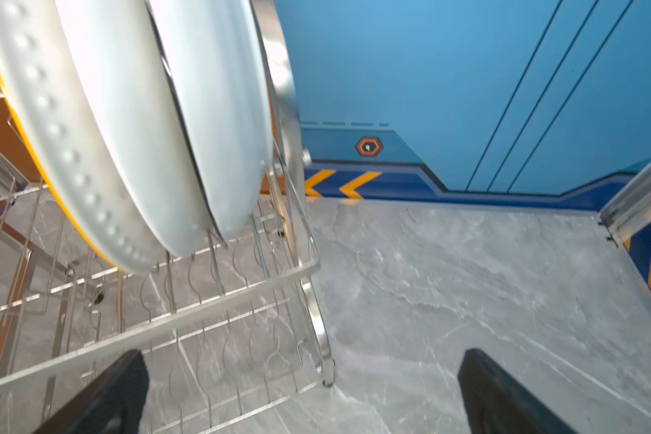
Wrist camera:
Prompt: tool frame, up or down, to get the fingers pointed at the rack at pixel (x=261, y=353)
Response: down

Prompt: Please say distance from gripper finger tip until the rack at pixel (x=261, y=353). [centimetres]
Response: 38.6

